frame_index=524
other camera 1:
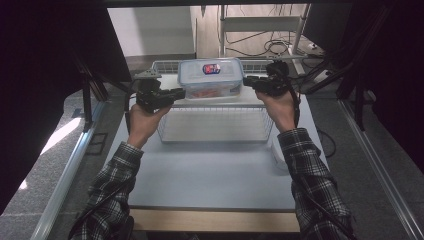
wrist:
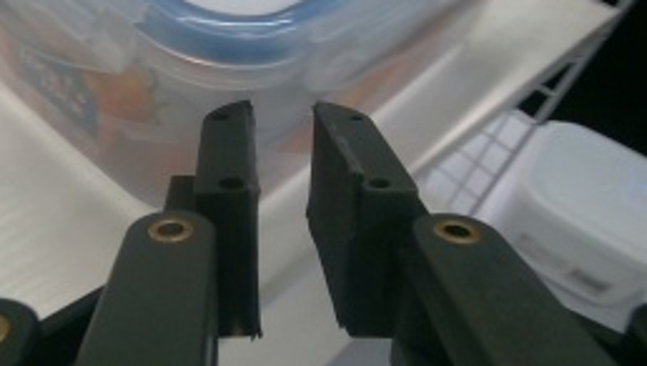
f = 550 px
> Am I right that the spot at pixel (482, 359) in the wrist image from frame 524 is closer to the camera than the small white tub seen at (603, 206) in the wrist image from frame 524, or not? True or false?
True
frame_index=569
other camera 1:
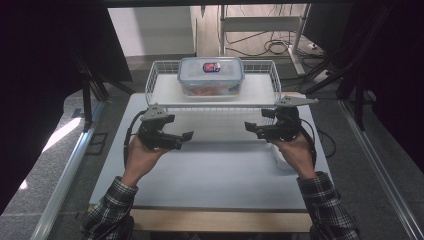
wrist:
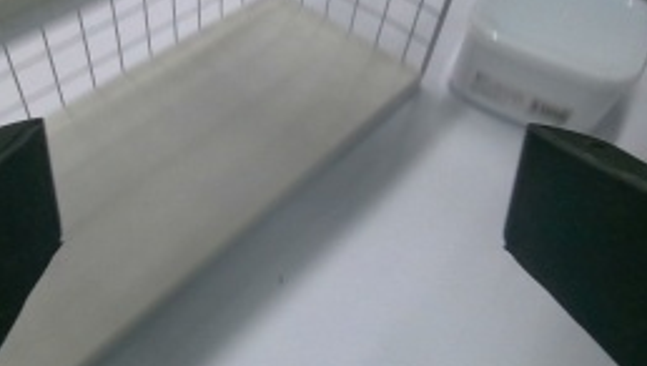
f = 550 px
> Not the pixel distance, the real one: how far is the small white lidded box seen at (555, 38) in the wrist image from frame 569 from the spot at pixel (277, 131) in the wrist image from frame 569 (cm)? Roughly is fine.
20 cm
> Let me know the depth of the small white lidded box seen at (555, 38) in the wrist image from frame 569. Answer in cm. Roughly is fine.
38 cm
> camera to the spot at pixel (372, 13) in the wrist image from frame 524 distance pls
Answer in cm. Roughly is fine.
12 cm
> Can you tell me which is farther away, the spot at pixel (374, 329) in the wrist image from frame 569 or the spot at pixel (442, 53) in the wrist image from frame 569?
The spot at pixel (442, 53) in the wrist image from frame 569
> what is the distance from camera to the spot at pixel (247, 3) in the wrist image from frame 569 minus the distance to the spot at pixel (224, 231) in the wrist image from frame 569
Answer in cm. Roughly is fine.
14 cm
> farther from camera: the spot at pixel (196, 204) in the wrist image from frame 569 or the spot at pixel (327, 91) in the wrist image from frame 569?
The spot at pixel (327, 91) in the wrist image from frame 569
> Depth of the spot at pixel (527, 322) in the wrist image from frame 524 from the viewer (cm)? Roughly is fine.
6 cm
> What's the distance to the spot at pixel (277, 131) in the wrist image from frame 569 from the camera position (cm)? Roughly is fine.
36 cm
